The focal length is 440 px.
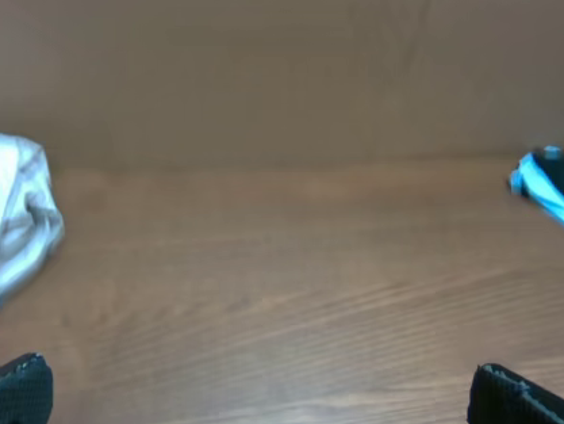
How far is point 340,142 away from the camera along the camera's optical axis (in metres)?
0.671

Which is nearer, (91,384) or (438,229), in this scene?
(91,384)

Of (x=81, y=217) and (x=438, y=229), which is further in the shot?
(x=438, y=229)

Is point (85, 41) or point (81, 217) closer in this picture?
point (85, 41)

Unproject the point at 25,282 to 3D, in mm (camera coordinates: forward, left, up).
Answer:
(436, 264, -72)

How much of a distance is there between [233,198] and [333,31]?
0.798 ft

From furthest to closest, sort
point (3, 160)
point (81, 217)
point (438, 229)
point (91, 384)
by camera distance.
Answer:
point (438, 229)
point (81, 217)
point (3, 160)
point (91, 384)

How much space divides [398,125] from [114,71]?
40.9 cm

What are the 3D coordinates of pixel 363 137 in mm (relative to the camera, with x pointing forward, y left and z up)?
(677, -122, 113)

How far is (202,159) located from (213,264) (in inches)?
7.74

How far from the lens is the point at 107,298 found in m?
0.436

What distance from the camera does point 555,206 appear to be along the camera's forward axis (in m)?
0.670

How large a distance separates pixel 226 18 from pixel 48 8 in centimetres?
18.7

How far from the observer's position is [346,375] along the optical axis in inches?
16.11

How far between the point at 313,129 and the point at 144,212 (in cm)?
26.6

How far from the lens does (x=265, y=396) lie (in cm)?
38.2

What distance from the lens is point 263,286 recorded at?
478 millimetres

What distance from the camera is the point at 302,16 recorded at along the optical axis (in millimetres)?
522

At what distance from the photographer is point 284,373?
15.82 inches

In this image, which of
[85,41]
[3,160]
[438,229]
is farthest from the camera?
[438,229]

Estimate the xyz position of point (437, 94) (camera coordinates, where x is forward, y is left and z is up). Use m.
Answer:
(0.655, -0.227, 0.172)

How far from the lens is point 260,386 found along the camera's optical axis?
38.8 cm

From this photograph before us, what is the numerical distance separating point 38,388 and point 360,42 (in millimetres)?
558
